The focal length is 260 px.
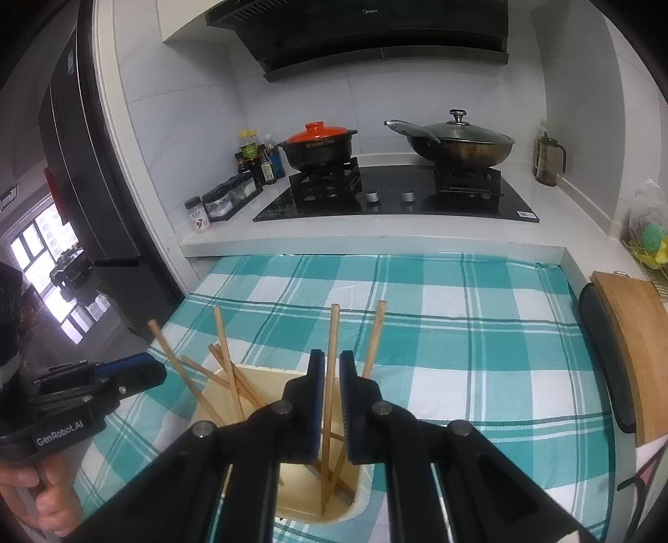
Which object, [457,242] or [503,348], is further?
[457,242]

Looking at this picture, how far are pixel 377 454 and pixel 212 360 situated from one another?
0.411 metres

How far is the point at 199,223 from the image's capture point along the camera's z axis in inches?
27.48

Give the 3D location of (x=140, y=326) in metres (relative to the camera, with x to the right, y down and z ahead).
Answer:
(-1.164, 0.232, 1.260)

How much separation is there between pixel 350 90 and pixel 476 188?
59.6 centimetres

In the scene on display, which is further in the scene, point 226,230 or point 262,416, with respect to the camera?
point 226,230

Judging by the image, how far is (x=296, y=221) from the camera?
62.2 cm

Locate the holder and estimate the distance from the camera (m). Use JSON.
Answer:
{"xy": [358, 497], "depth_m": 0.128}

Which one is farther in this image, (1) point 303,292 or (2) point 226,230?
(2) point 226,230

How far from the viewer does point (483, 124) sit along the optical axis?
67.3 cm

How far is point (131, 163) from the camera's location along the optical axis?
47.9 centimetres

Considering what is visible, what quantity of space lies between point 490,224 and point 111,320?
2831 mm

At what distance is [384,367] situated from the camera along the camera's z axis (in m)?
0.337

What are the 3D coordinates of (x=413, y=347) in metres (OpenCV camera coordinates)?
(0.121, 0.085, 0.351)

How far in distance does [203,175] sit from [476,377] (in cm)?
93.9

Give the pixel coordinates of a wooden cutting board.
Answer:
(634, 346)

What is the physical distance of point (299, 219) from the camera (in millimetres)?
627

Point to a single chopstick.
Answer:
(331,346)

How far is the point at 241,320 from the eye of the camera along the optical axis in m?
0.466

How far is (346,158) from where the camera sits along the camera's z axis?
696 mm
